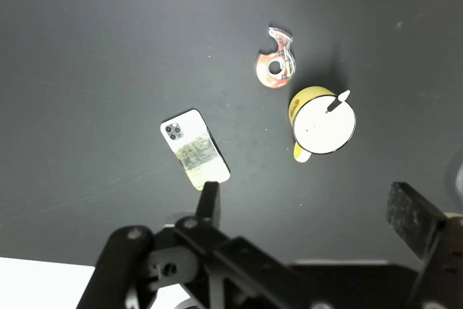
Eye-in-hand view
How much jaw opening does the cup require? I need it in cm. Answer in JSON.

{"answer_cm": 9.7}

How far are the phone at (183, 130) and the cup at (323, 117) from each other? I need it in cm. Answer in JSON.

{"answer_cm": 24.2}

